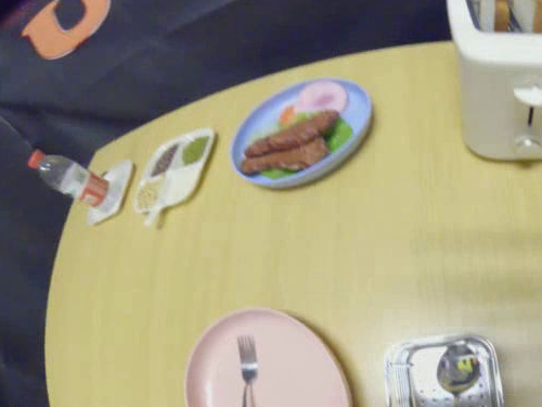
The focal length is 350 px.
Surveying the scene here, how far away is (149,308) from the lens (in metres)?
0.476

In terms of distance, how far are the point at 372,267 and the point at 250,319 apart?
0.477 ft

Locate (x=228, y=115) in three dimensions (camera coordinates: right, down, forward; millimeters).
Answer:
(-89, -178, 608)

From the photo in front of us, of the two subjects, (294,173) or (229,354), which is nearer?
(229,354)

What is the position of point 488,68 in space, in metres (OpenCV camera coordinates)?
(0.151, -0.133, 0.219)

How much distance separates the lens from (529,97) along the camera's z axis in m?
0.216

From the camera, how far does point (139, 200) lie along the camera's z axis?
584mm

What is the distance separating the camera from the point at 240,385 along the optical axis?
336mm

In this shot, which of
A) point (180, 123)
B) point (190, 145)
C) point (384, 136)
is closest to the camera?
point (384, 136)

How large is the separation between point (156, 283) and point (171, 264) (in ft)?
0.138

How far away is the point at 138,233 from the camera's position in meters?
0.572

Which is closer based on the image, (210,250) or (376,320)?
(376,320)

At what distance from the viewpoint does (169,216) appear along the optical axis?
54.5 cm

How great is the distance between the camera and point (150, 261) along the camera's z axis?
522 millimetres

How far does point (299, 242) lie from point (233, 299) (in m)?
0.110

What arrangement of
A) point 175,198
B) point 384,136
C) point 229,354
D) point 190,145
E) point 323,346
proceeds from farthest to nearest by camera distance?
point 190,145
point 175,198
point 384,136
point 229,354
point 323,346

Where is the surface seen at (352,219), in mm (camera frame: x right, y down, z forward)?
(91, 21, 379)

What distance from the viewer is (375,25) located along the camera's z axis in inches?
22.91

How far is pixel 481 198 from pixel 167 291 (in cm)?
42.6

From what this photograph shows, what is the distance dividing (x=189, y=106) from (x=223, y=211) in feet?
1.162

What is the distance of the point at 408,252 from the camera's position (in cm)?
32.6

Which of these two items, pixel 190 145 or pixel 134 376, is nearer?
pixel 134 376

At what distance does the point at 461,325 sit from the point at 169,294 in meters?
0.379
